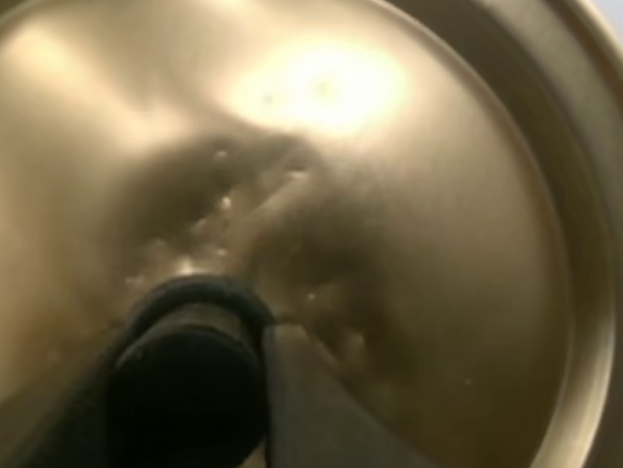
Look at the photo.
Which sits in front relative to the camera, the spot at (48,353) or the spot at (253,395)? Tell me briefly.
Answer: The spot at (253,395) is in front.
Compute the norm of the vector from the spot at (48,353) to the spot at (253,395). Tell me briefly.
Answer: About 5.9cm, straight-line.
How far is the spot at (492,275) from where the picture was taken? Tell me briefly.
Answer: Around 15.3cm.
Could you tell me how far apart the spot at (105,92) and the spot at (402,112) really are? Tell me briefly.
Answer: 6.2cm
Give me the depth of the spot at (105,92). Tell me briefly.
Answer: 14.4cm or so.
